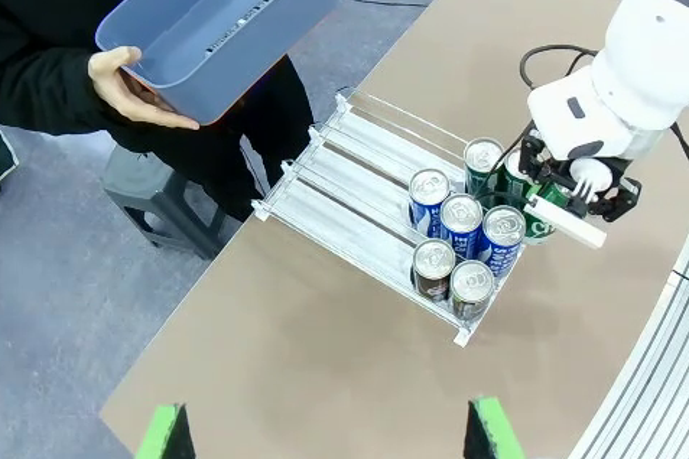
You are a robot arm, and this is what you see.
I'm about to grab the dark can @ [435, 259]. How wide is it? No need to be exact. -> My estimate is 5 cm.
